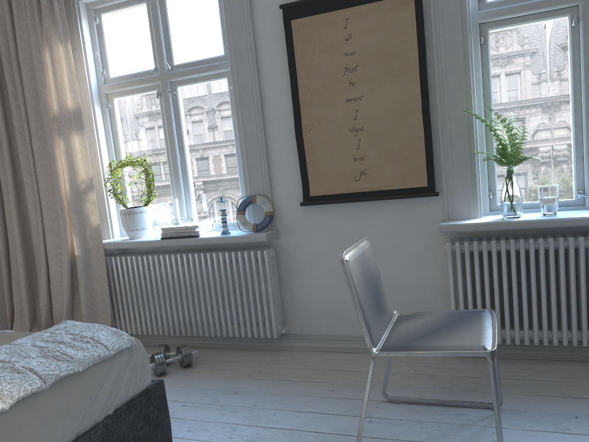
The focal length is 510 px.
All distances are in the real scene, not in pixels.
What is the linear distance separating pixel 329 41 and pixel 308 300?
59.1 inches

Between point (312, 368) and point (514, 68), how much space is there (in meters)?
1.92

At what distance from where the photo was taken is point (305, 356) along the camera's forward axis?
9.93 feet

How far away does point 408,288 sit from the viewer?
289 cm

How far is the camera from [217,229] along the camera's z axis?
11.0 ft

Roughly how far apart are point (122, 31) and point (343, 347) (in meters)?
2.52

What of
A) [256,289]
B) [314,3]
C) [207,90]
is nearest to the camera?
[314,3]

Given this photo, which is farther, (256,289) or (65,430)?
(256,289)

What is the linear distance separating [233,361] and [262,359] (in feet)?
0.57

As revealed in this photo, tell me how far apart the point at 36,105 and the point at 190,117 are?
3.28 feet

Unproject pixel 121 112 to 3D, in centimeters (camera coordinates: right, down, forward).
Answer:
(-120, -82, 353)

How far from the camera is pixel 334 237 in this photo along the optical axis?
3.00 m

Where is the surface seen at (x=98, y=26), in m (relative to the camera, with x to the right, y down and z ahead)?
(-1.33, -1.38, 3.46)

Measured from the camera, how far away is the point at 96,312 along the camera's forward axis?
3.46 meters

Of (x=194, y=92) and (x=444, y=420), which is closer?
(x=444, y=420)

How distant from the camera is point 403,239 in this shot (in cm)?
286

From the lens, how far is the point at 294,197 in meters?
3.05

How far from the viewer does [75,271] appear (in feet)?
11.3

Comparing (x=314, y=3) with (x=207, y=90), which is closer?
(x=314, y=3)

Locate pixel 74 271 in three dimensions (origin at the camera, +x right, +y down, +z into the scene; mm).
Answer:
(-1486, 277, 3445)

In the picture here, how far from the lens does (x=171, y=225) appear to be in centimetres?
328

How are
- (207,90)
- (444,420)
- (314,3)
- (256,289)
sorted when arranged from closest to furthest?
1. (444,420)
2. (314,3)
3. (256,289)
4. (207,90)

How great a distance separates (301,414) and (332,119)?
1560 millimetres
